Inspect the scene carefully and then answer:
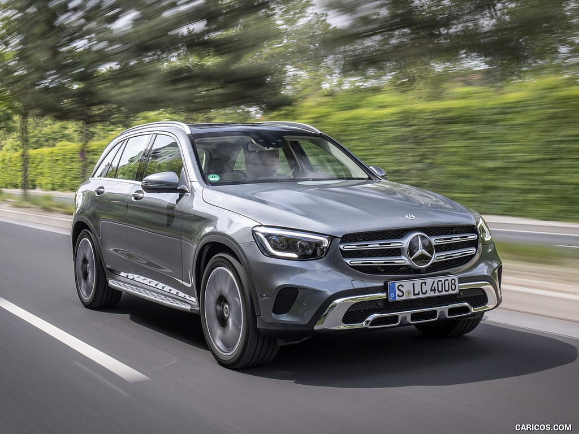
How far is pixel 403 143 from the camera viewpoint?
17.0m

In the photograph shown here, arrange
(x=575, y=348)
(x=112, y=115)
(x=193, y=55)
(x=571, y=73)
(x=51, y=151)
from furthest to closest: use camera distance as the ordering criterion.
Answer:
(x=51, y=151) → (x=112, y=115) → (x=193, y=55) → (x=571, y=73) → (x=575, y=348)

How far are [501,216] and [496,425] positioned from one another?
12.6 metres

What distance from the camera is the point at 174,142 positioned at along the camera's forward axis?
620 centimetres

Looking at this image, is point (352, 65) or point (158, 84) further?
point (158, 84)

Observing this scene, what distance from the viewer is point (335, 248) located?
4602 millimetres

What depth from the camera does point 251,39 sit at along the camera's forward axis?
13.6m

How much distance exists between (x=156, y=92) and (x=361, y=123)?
5.21 m

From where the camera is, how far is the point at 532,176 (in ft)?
48.9

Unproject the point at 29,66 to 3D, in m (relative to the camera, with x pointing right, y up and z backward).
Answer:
(-6.27, 3.64, -18.64)

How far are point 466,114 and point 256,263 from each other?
39.6 ft

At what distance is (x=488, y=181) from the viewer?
15820mm

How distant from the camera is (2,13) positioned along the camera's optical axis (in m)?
18.7

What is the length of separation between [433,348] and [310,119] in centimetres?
1361

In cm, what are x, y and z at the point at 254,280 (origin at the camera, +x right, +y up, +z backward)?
(-22, -39, -473)

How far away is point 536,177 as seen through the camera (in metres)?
14.8

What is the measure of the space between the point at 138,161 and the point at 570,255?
5063mm

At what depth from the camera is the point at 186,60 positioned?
1466 cm

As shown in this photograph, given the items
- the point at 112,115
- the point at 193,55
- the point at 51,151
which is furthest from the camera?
the point at 51,151

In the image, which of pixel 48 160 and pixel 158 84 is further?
pixel 48 160

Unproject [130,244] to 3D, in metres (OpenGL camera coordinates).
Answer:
(-1.33, -0.23, -6.48)

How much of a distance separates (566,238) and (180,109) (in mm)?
7594

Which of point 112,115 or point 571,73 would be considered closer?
point 571,73
